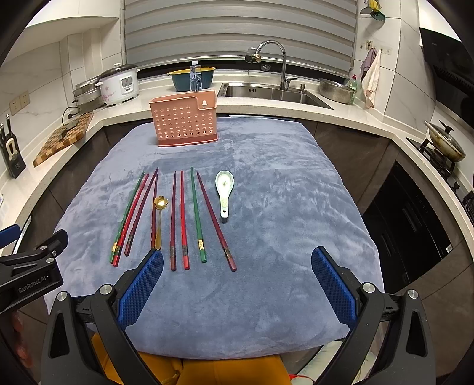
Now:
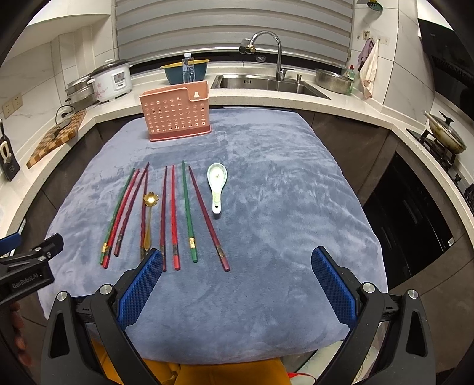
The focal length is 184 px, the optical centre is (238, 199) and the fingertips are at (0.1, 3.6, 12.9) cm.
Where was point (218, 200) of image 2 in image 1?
[226, 205]
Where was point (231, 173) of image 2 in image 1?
[237, 180]
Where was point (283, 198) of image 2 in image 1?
[287, 205]
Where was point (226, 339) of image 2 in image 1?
[232, 334]
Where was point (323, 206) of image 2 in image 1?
[324, 213]
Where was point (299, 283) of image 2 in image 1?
[300, 284]
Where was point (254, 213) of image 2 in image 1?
[260, 219]
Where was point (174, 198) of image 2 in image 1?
[184, 202]
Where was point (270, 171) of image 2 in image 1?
[274, 179]
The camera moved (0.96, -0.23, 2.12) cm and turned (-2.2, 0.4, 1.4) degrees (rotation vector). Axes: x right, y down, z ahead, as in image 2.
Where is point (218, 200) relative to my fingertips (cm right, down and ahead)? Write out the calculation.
In image 1: (226, 205)
Lens distortion: small
Corrected for the turn = (226, 205) rotated by (2.2, -0.4, -1.4) degrees = (225, 198)
Shift in x = 225 - 218 = 7 px, too small to triangulate
Depth by eye ≈ 30.6 cm
Right of the camera ≈ -3.2 cm
Down from the camera ≈ 0.3 cm
From the fingertips = (right, down, depth) - fingertips = (-3.2, 0.3, 30.6) - (0.1, 3.6, 12.9) = (-3.3, -3.3, 17.7) cm
Between the fingers? no
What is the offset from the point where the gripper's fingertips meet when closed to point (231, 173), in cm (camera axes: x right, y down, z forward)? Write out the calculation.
In image 1: (237, 180)
Lens distortion: small
Corrected for the turn = (237, 180) rotated by (2.2, -0.4, -1.4) degrees = (235, 173)
Shift in x = 235 - 231 = 4 px, too small to triangulate
Depth by eye ≈ 36.9 cm
Right of the camera = (x - centre x) · depth / focal length = (231 - 238) · 36.9 / 184 = -1.4 cm
Down from the camera = (y - centre y) · depth / focal length = (173 - 199) · 36.9 / 184 = -5.2 cm
From the fingertips = (right, down, depth) - fingertips = (-1.4, -5.2, 36.9) - (0.1, 3.6, 12.9) = (-1.5, -8.8, 24.0) cm
Between the fingers? no
